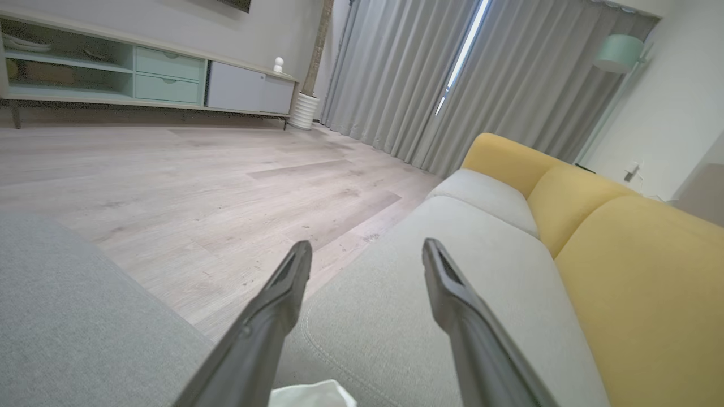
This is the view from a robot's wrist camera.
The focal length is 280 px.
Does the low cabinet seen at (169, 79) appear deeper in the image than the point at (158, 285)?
yes
